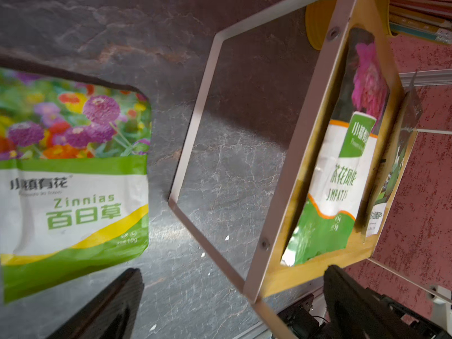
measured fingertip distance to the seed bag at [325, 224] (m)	0.091
